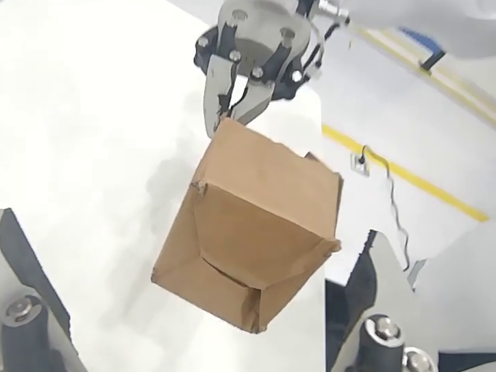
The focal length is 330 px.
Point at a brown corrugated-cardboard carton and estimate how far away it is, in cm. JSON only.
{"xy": [252, 229], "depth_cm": 15.9}
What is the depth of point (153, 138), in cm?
47.5
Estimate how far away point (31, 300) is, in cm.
8.0
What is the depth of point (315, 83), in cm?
204.5
